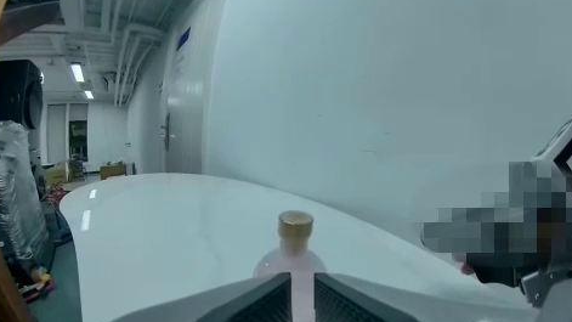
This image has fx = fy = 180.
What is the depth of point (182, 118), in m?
1.099
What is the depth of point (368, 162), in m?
0.432
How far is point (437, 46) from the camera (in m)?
0.294
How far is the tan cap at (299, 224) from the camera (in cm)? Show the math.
Real span ~ 2.5 cm
Endpoints: (278, 224), (312, 224)
Span in the image = 312 - 278 = 34 px
Distance = focal length * real span / span in the image = 180 * 2.5 / 34 = 13.2 cm
